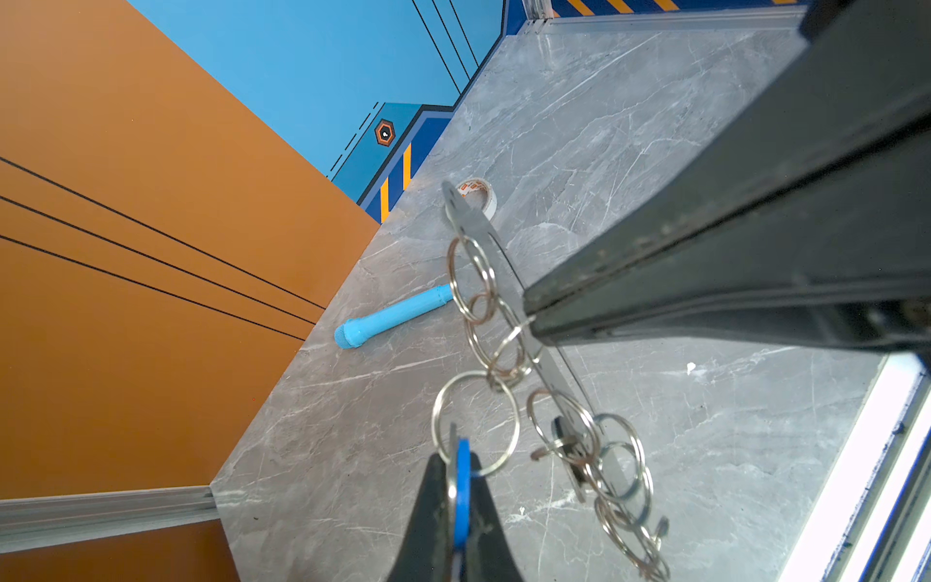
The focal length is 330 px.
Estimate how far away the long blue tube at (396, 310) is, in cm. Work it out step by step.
Real size ≈ 22.7 cm
Opposite edges: (336, 341), (449, 285)
Apparent size = √((449 - 336)² + (341 - 285)²) = 126 px
Depth = focal length × real size / apparent size = 330 × 22.7 / 126 = 59.5 cm
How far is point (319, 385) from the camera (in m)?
0.615
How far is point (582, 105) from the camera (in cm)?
57.3
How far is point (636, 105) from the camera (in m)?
0.521
